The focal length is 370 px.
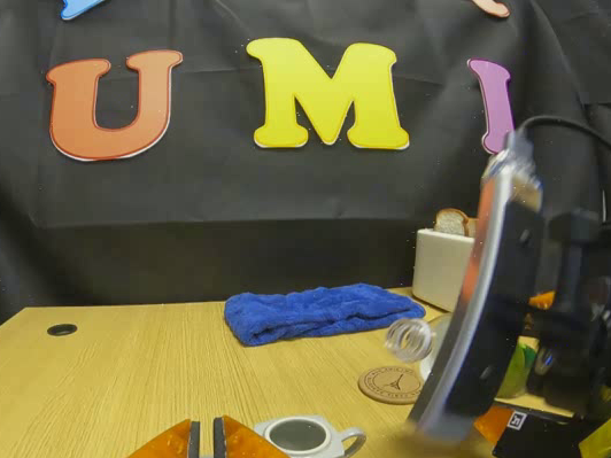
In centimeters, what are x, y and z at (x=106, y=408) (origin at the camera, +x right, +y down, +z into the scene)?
(-19.2, 20.6, 28.8)

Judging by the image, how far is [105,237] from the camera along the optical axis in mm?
631

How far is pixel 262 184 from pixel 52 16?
2.358 feet

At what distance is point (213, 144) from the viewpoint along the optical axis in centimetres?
68.5

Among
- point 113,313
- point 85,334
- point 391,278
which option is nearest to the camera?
point 85,334

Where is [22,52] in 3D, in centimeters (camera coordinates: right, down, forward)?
(-59.7, -51.0, 57.3)

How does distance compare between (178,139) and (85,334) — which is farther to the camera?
(178,139)

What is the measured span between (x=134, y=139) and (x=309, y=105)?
1.184 ft

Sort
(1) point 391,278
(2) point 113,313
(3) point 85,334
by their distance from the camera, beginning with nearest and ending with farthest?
(3) point 85,334 < (2) point 113,313 < (1) point 391,278

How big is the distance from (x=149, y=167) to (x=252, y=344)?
1.407ft

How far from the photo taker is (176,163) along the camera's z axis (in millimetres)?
667

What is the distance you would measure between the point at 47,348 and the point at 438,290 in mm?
670

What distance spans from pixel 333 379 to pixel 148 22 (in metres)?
0.872

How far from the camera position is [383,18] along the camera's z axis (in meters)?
0.773

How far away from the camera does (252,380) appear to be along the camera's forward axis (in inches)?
15.31

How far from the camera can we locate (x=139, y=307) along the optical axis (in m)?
0.634

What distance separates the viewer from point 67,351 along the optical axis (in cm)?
40.4

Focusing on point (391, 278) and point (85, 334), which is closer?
point (85, 334)

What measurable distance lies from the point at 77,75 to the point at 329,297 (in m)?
0.733

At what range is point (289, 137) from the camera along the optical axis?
2.356ft

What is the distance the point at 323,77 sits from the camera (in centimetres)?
73.4

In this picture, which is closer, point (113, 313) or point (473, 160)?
point (113, 313)

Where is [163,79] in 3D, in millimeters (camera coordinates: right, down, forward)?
(-268, -364, 669)
